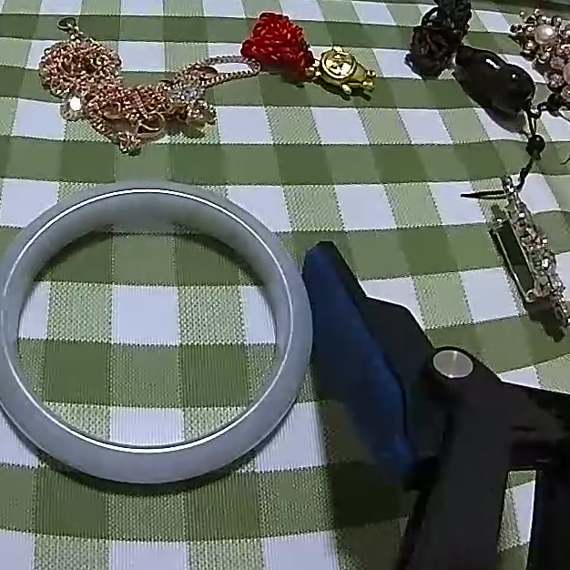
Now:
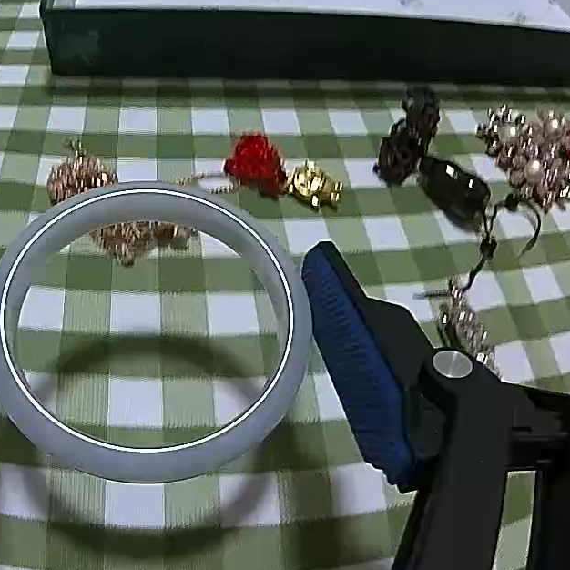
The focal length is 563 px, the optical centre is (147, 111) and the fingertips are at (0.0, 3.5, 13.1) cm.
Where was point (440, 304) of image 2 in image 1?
[492, 205]
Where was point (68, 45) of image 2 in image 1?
out of view
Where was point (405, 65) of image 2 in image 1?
out of view
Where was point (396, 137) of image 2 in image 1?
[428, 27]
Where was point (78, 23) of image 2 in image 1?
out of view
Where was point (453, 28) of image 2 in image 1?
out of view
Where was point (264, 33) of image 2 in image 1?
out of view
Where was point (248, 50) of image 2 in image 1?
out of view
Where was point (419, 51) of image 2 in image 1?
out of view
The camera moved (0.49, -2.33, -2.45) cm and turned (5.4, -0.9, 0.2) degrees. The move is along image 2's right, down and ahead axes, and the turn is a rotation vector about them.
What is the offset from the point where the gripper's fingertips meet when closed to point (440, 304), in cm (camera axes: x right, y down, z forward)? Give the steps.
In image 1: (492, 205)
Lens distortion: large, but it mostly cancels out here
With the camera's turn undone = (492, 205) rotated by (-5.4, 0.9, -0.2) degrees = (512, 261)
Disparity in x = 512 − 440 = 72 px
Pixels from centre = 512 − 147 = 365 px
Depth = (focal length × move right − pixels from centre × move ahead) / disparity = (563 × 0.49 − 365 × (-2.45)) / 72 = (275.87 − (-894.25)) / 72 = 1170.12 / 72 = 16.3 cm
Right of the camera ≈ 9.9 cm
Down from the camera ≈ 6.5 cm
From the fingertips = (right, down, depth) − fingertips = (9.9, 6.5, 16.3) − (0.0, 3.5, 13.1) = (9.9, 3.0, 3.2) cm
Is that point where the fingertips would close? no
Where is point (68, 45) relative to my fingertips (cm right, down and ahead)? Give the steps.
In image 1: out of view, so can't triangulate
Depth by eye ≈ 23.4 cm
Right of the camera = (x − centre x) × depth / focal length = (68 − 147) × 23.4 / 563 = -3.3 cm
Down from the camera = (y − centre y) × depth / focal length = (45 − 111) × 23.4 / 563 = -2.7 cm
From the fingertips = (right, down, depth) − fingertips = (-3.3, -2.7, 23.4) − (0.0, 3.5, 13.1) = (-3.3, -6.2, 10.3) cm
Is that point where the fingertips would close? no
